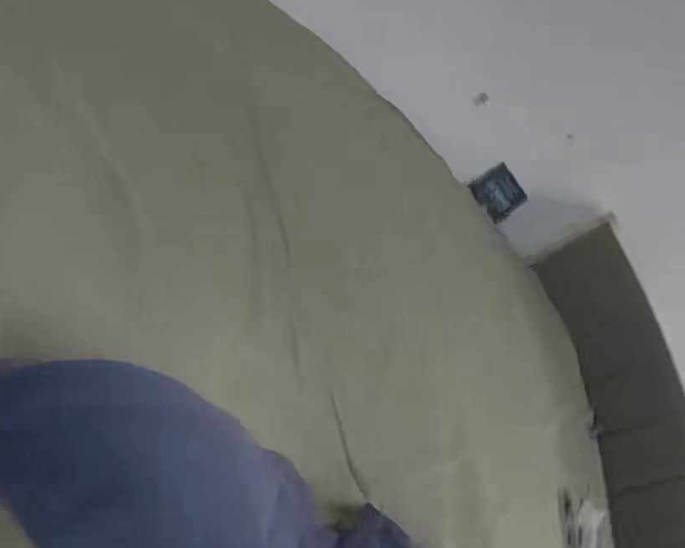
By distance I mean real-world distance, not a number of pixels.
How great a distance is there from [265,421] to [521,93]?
1.201m

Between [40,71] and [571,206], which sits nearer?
[40,71]

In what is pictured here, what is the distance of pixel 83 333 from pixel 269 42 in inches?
27.62

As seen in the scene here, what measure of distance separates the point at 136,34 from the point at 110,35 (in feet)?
0.147

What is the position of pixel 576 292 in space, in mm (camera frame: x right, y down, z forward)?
(713, 26, 1373)

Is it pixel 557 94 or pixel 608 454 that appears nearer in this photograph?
pixel 608 454

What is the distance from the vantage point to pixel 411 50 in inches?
43.87

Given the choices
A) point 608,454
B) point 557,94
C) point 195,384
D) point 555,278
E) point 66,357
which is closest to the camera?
point 66,357

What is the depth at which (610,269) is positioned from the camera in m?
1.353

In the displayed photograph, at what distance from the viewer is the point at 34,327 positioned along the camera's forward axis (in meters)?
0.213

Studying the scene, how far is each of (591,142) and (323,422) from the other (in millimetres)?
1341

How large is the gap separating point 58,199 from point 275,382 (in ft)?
0.668

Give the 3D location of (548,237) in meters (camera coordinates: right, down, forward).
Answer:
(0.705, -0.147, 1.580)

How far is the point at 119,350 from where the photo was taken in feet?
0.820

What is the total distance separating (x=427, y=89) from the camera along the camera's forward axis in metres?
1.200

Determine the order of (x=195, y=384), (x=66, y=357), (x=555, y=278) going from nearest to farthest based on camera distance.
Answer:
(x=66, y=357), (x=195, y=384), (x=555, y=278)

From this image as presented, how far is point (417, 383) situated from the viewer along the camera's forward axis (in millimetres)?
541

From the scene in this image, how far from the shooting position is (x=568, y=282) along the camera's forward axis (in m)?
1.411

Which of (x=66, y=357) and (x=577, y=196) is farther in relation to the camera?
(x=577, y=196)

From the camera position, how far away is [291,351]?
1.264ft

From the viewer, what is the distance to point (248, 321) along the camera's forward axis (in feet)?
1.171

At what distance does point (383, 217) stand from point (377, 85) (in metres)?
0.607

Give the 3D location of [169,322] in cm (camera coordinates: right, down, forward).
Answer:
(-11.1, 3.0, 29.3)
